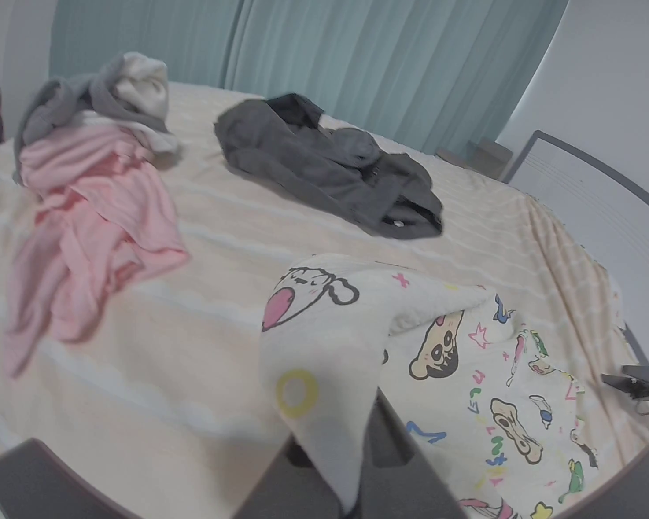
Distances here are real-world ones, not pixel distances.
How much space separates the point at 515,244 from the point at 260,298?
2.052 ft

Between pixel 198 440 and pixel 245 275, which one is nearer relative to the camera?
pixel 198 440

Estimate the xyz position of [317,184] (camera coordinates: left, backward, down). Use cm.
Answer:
(1.1, -32.3, -10.8)

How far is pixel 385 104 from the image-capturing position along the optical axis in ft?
3.69

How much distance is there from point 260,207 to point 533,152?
151.5 centimetres

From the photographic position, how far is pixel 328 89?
107.7 centimetres

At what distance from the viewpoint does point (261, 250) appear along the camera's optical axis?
0.22 meters

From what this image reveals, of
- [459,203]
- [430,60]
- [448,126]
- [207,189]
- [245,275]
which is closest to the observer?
[245,275]

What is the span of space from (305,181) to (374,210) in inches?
3.96

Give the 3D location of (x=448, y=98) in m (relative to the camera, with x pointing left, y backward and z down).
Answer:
(-0.751, -1.110, -1.010)

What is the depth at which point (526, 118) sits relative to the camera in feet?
3.19

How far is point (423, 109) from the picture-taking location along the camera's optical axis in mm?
1129

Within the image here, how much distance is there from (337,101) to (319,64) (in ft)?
0.75

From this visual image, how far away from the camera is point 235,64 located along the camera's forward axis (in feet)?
3.16

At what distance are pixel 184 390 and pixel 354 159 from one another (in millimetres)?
383

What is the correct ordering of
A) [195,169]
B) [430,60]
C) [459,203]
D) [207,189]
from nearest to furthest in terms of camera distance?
1. [207,189]
2. [195,169]
3. [459,203]
4. [430,60]

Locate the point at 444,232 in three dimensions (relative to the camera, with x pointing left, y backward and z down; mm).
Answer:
(-219, -382, -51)

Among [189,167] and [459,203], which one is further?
[459,203]

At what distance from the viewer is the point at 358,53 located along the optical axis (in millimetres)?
939

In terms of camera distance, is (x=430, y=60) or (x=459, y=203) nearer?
(x=459, y=203)

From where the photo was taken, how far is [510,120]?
1108mm

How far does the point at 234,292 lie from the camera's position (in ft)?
0.58

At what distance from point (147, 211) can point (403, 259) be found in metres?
0.29
